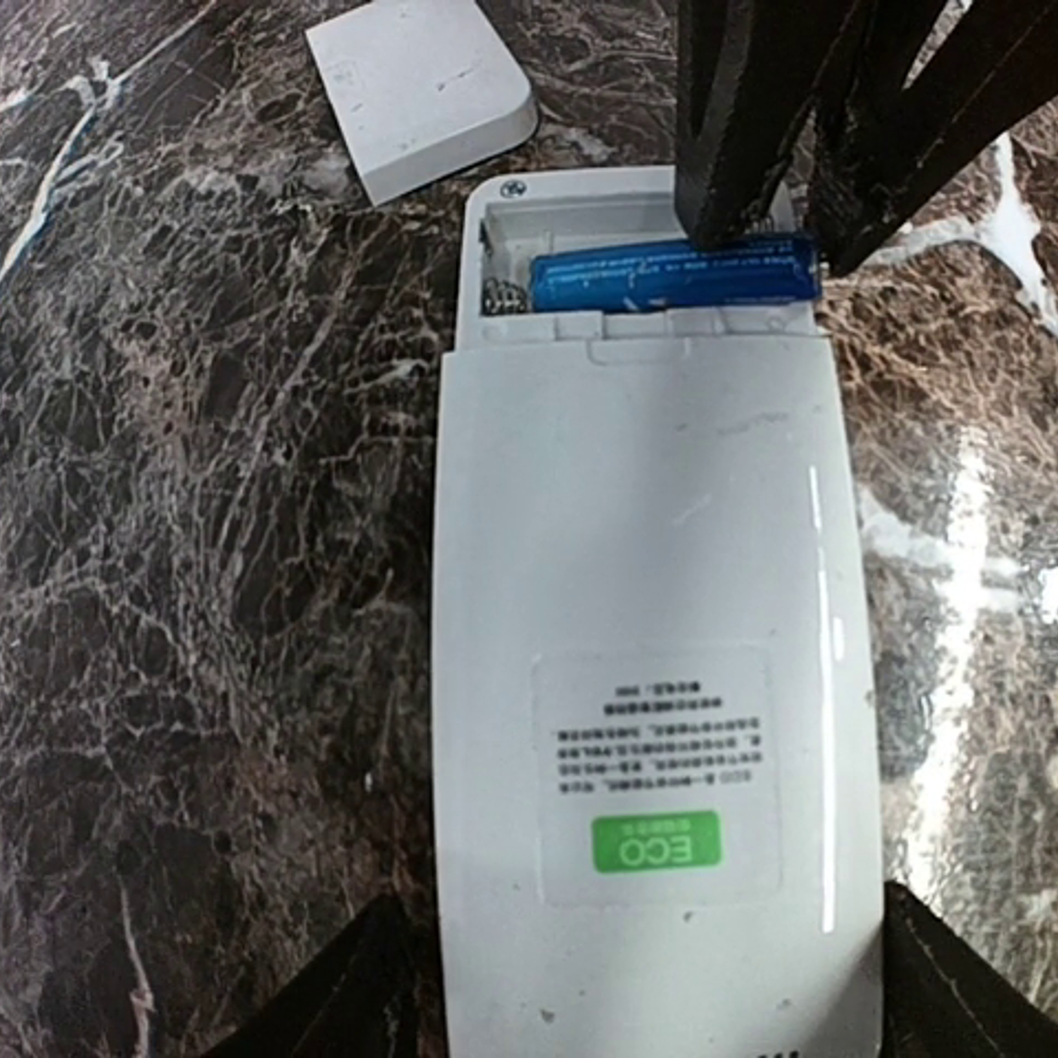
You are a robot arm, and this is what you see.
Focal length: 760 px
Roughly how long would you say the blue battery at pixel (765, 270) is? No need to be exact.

About 4 cm

